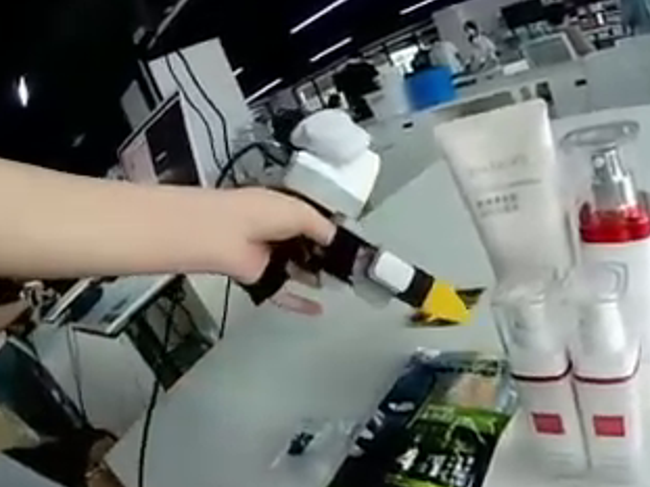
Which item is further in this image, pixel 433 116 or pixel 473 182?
pixel 433 116

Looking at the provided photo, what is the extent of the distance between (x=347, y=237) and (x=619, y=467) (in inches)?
9.18

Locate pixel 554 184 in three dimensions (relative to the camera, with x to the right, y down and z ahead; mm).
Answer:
(106, -30, 185)

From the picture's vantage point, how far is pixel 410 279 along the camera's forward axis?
32.0 cm

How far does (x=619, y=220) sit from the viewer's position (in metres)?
0.16

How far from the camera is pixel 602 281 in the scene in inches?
5.63

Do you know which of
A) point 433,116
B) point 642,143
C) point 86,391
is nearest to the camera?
point 642,143

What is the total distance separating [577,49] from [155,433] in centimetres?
367.5

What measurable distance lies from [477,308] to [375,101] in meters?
2.88

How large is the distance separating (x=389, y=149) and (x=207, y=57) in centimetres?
247.6

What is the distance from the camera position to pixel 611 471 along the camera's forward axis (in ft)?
0.53

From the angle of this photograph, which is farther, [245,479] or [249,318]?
[249,318]

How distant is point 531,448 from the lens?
21.6cm

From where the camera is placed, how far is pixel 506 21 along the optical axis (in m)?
4.50

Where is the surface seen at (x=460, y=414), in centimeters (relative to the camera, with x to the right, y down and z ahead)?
(8.9, 11.5, 26.9)

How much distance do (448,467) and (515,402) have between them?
64mm

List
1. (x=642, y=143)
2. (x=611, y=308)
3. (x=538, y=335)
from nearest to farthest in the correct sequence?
1. (x=611, y=308)
2. (x=538, y=335)
3. (x=642, y=143)

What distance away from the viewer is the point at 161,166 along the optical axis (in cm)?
75.5

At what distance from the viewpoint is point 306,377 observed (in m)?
0.43

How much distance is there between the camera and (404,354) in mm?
380

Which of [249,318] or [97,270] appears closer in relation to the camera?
[97,270]

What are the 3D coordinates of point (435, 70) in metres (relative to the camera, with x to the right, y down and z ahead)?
(0.680, -1.185, 2.735)

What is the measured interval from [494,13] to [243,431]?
558.6 cm
